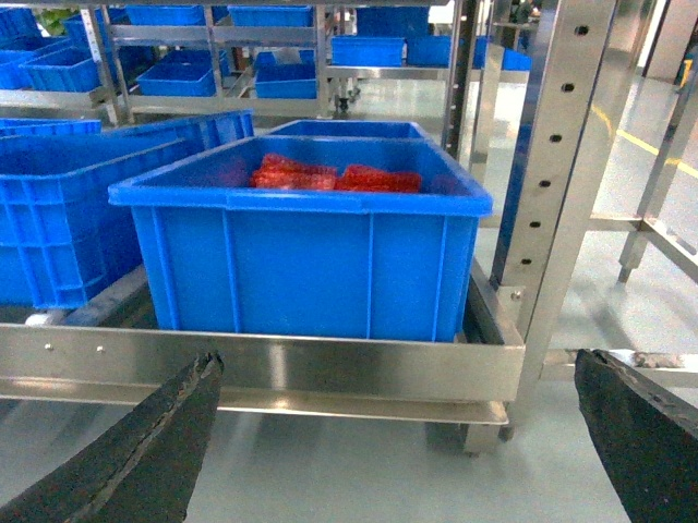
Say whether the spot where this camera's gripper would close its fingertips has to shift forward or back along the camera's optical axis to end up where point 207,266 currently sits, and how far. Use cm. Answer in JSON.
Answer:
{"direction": "forward", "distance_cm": 33.3}

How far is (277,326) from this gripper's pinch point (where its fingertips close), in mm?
372

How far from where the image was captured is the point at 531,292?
1.859ft

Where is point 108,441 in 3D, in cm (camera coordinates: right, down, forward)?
(-4.0, 2.8, 7.0)

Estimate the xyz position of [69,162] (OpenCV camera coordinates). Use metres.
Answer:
(-0.561, -0.211, 0.852)

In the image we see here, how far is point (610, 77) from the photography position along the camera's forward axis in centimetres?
45.5

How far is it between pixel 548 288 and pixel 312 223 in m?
0.369

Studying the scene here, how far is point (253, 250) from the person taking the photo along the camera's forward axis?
1.386 feet

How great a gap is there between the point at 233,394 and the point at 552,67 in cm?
46.8

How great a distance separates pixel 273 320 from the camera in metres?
0.457

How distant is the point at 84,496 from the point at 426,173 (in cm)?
73.2

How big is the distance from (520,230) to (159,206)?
1.290 feet

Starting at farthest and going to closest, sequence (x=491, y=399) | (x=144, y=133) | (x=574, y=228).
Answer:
(x=144, y=133) > (x=574, y=228) > (x=491, y=399)

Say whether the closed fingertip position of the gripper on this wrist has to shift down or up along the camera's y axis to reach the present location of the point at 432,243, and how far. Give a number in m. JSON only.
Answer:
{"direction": "up", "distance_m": 0.048}

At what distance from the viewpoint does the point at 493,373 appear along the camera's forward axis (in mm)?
455

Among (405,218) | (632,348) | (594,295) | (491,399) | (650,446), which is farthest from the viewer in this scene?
(594,295)

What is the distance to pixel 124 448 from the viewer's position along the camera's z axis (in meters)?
0.069

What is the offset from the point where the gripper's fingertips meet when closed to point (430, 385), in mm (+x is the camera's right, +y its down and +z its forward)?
(69, 99, 362)

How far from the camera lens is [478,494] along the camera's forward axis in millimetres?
674

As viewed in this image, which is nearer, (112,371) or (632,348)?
(112,371)

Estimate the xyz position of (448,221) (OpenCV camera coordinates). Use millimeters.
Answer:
(84, -45, 402)

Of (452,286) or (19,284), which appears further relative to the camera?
(19,284)

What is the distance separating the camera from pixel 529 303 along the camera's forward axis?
1.890 feet

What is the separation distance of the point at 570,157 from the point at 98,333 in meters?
0.537

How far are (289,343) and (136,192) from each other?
20.4 cm

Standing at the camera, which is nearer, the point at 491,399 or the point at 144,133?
the point at 491,399

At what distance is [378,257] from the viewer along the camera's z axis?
0.419 meters
